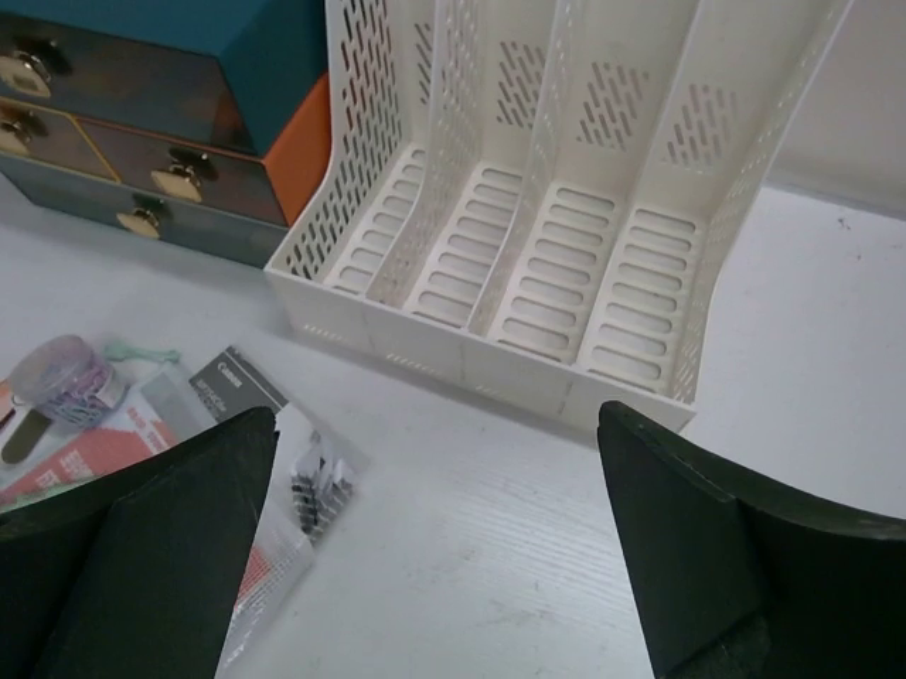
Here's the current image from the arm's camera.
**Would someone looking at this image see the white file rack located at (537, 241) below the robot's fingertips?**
no

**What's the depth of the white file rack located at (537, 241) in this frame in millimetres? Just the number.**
535

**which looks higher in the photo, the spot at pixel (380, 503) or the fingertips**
the fingertips

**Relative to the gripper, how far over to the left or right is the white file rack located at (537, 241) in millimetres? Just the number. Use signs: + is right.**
85

